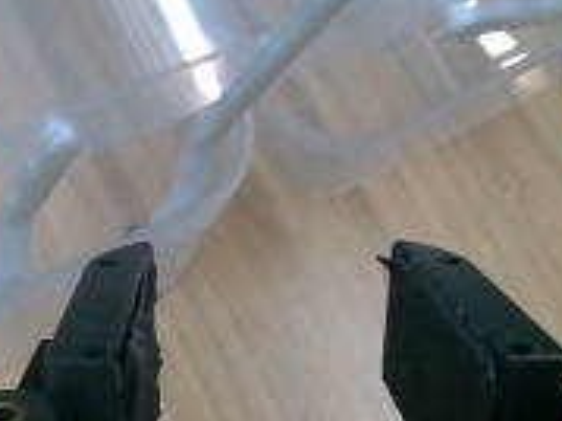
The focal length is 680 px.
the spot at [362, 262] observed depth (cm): 32.4
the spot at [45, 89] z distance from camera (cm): 31.7
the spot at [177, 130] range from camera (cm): 32.4
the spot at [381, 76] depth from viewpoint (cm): 36.6
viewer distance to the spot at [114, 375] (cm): 7.0
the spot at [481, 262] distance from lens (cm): 33.9
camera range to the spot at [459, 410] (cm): 7.8
